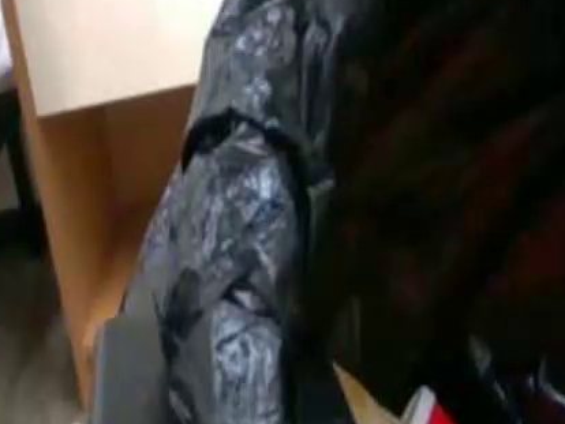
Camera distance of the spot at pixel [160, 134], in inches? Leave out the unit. 39.1
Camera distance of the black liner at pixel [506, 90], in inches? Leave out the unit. 7.7
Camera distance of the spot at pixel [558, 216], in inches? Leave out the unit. 8.8
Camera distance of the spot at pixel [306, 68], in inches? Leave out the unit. 4.6
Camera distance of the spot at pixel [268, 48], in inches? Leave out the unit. 4.6
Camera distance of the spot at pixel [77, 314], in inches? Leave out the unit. 29.4
